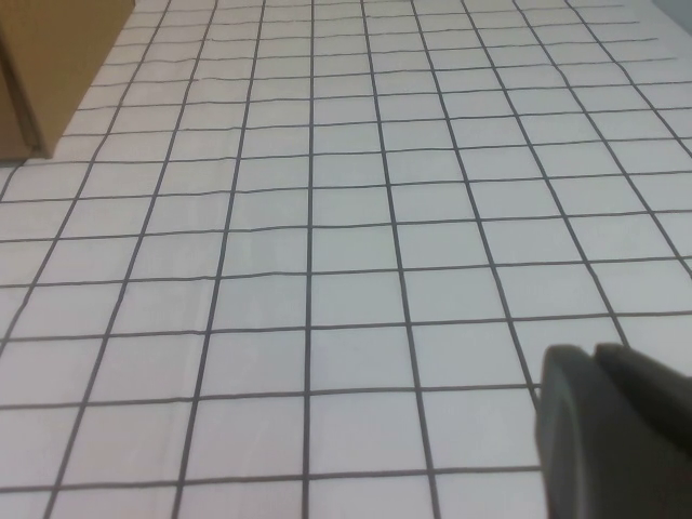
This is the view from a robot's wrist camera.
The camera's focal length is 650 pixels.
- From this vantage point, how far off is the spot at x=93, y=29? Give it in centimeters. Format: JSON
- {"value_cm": 53.5}
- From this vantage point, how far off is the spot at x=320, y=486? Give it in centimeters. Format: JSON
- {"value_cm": 25.2}
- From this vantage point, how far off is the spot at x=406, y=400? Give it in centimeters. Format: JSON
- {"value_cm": 28.2}
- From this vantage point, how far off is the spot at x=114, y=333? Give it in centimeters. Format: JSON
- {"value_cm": 31.7}
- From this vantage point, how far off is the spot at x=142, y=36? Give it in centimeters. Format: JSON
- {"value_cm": 59.9}
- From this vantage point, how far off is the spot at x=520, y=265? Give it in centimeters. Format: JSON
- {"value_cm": 34.8}
